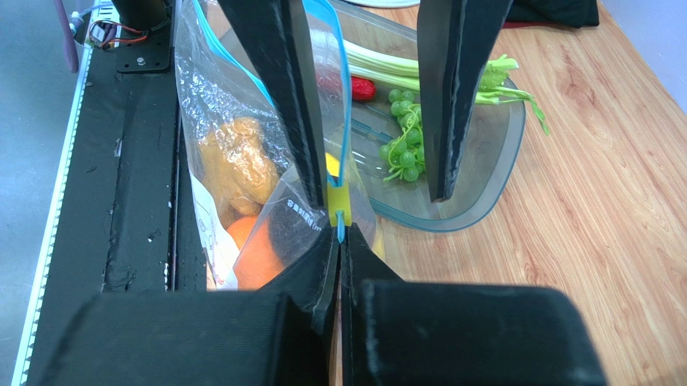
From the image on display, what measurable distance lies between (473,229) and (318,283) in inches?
14.53

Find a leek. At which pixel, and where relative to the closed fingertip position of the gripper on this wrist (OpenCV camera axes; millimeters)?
(399, 79), offset (79, -163, 299)

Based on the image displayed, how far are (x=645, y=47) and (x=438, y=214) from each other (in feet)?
1.618

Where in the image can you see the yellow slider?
[338, 201]

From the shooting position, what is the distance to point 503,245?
0.408 metres

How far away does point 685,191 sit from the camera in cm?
46.1

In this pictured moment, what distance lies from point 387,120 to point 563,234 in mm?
261

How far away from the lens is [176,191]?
410mm

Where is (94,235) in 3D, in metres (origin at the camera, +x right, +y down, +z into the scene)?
(-0.266, 0.048, 0.373)

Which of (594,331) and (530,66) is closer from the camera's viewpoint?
(594,331)

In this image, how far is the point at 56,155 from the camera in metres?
0.413

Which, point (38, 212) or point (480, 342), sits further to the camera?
point (38, 212)

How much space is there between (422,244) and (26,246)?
429 mm

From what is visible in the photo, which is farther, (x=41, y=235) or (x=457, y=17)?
(x=41, y=235)

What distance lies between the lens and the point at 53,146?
418 mm

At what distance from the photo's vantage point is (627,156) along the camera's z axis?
1.572 feet

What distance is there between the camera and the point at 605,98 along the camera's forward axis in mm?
526

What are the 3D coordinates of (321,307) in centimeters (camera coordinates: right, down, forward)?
(-0.3, 2.2, 6.6)

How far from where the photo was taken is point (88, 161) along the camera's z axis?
41.1cm

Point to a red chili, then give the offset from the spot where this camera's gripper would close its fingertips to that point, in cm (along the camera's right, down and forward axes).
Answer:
(363,89), offset (3.3, -15.5, 31.4)
